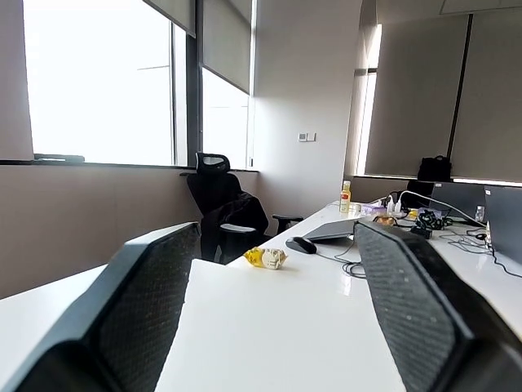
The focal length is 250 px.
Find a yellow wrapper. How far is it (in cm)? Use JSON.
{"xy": [271, 259], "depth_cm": 58.6}
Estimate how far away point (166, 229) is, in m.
0.083
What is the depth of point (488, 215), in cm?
91.1
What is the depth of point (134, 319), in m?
0.060
